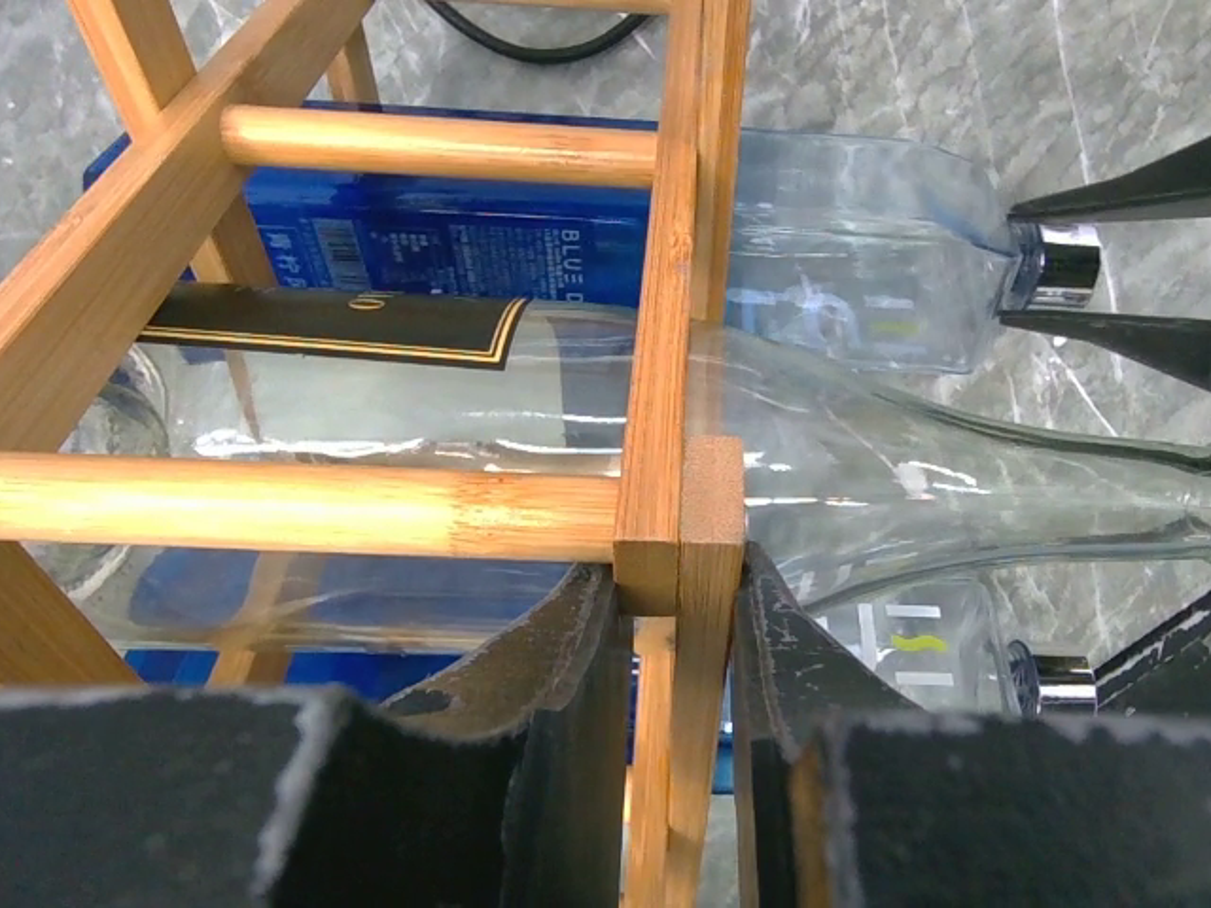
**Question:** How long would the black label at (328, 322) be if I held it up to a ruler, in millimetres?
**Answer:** 71mm

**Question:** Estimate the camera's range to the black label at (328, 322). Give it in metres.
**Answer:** 0.163m

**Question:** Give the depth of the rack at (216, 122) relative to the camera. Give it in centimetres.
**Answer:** 17.4cm

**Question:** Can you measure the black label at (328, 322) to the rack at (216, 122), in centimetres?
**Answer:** 5.6cm

